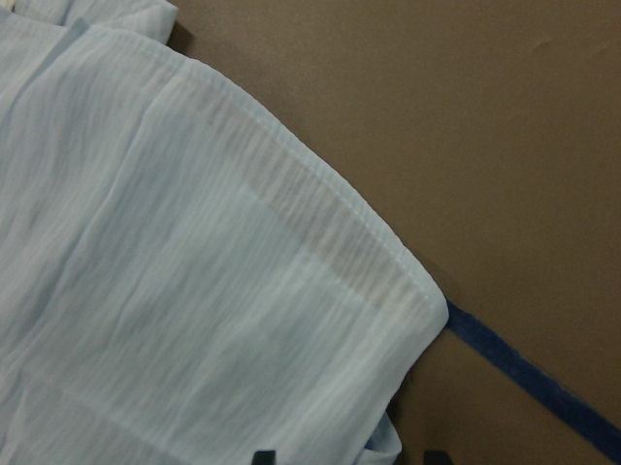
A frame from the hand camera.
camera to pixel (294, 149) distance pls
about 7.4 inches
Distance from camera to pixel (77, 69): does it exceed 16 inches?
no
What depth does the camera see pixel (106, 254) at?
about 7.6 inches
